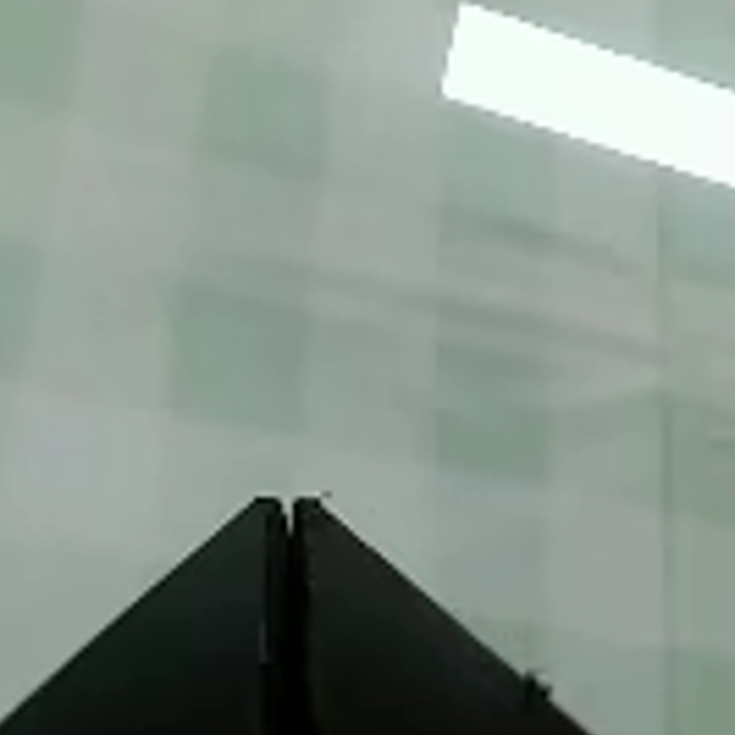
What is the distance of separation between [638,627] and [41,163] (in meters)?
0.211

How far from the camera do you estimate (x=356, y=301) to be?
37.8 cm

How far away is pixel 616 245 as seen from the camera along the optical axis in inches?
16.58

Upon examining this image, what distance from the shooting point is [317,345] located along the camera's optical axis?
0.369 meters

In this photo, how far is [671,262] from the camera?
42.8 cm

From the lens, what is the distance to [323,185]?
385 mm

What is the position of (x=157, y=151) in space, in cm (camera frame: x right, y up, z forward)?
(-5.8, 6.0, 36.6)

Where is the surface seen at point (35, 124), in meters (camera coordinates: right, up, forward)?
(-0.089, 0.066, 0.354)

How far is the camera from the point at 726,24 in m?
0.470

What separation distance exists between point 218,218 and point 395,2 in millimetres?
100

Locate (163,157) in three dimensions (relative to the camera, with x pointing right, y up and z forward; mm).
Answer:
(-57, 58, 366)

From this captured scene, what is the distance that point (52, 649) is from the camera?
317 mm

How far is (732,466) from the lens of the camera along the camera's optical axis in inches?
16.30

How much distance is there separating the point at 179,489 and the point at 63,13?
13.7 cm

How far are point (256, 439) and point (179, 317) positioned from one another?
39 mm

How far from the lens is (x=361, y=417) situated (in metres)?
0.368

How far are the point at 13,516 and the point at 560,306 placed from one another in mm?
176

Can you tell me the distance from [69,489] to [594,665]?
0.154m
